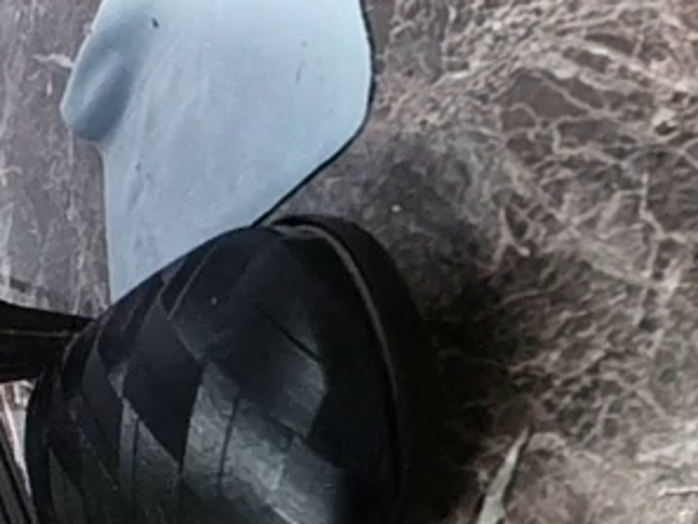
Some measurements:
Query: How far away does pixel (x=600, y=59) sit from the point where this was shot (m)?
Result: I'd estimate 0.106 metres.
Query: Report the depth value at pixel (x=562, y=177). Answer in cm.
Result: That's 11.0 centimetres.
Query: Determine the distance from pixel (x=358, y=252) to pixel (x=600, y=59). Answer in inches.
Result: About 1.7 inches.
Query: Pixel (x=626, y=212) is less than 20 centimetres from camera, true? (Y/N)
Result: Y
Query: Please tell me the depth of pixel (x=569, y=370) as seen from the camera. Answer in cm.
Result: The camera is 10.7 centimetres from pixel (x=569, y=370).
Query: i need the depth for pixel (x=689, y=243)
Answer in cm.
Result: It's roughly 9.3 centimetres from the lens.
